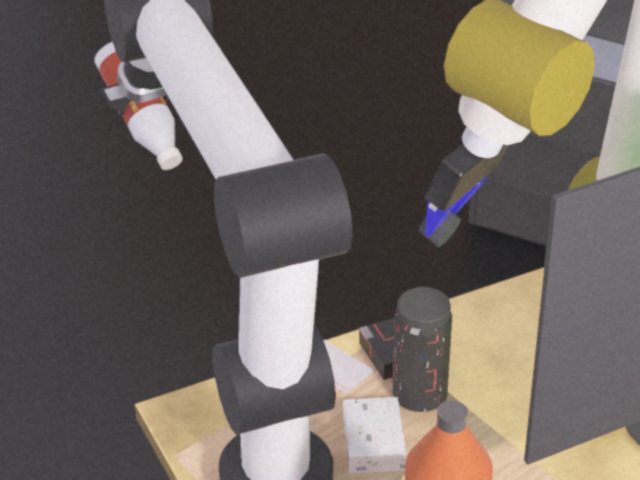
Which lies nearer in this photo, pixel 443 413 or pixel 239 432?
pixel 443 413

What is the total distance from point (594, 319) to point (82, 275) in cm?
173.9

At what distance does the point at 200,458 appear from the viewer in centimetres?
204.6

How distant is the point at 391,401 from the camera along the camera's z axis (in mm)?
2077

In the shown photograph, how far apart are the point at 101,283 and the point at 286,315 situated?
163.2cm

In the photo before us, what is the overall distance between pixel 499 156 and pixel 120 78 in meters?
0.631

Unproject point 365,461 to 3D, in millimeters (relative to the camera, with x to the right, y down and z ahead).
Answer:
(53, 260, 2015)

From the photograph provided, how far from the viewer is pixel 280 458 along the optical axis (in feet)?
6.351

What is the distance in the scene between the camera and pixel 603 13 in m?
3.039

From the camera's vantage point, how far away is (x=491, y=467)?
171.6 centimetres

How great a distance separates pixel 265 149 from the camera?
1.742m

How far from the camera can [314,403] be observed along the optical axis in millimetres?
1880

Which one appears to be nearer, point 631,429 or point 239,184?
point 239,184

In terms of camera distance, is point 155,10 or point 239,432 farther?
point 155,10

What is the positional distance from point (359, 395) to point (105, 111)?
1.808 meters

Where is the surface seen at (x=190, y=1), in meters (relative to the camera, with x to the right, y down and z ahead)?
(-0.157, -0.288, 2.079)

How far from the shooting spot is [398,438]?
2030 millimetres
